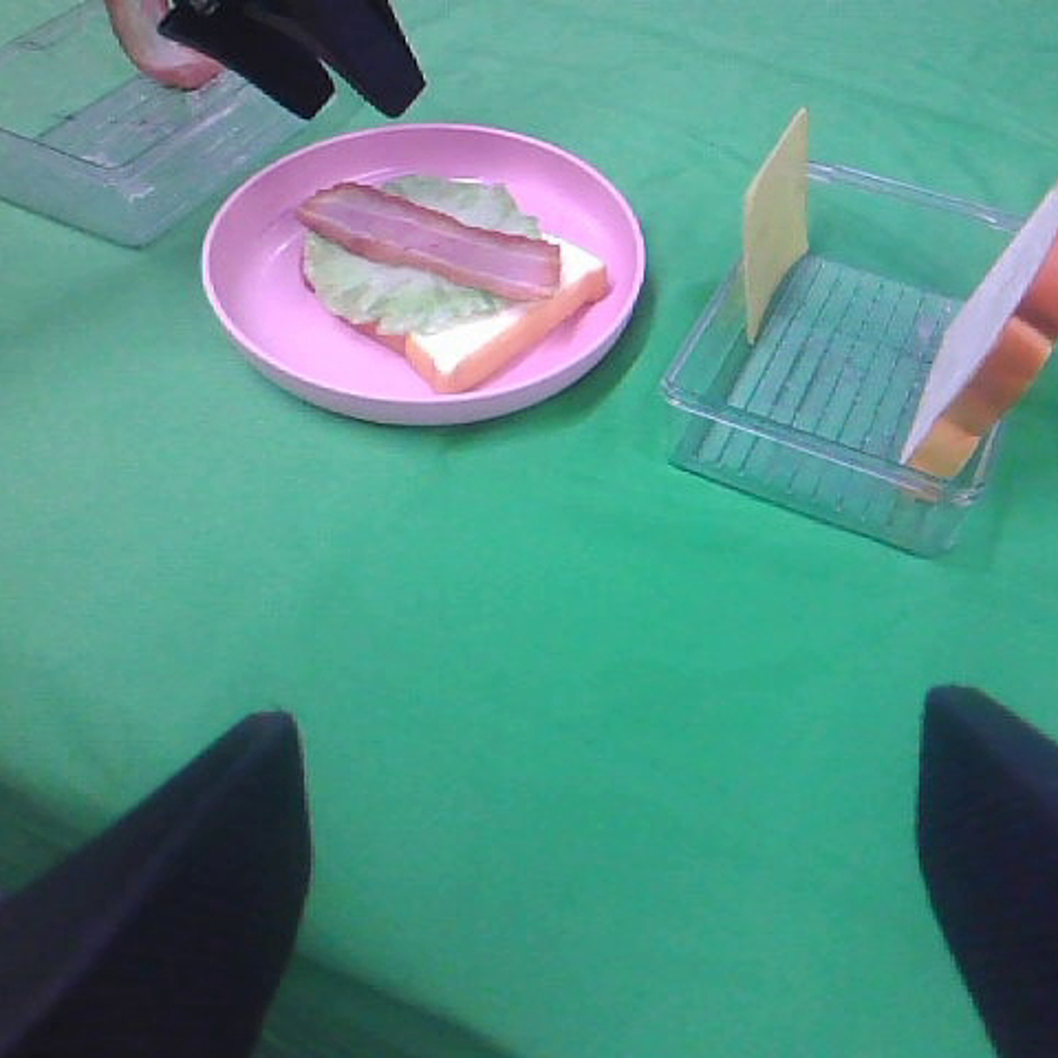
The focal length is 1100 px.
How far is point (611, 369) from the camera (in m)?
0.52
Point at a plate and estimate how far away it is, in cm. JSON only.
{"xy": [329, 364], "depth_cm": 49.8}
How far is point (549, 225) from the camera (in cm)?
56.9
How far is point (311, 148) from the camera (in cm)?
57.1
